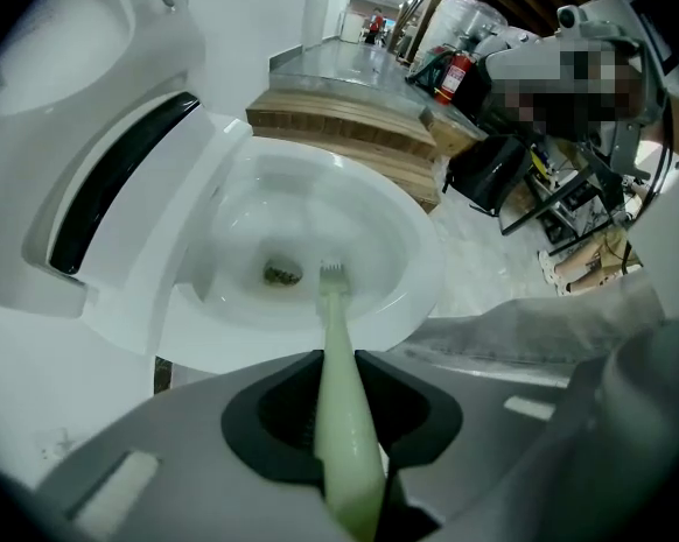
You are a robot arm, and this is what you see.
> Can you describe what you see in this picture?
My gripper is holding a pale green brush-like tool over a white toilet bowl with something dark at the bottom, with brown steps, a red fire extinguisher, a black bag and other equipment in the room beyond.
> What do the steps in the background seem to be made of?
Wood, or a wood-look material
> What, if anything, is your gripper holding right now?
I'm holding a pale green brush-like tool by its handle.
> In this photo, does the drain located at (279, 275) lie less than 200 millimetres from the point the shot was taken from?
no
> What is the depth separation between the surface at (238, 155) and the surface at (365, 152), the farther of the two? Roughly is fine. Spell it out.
five hundred nine millimetres
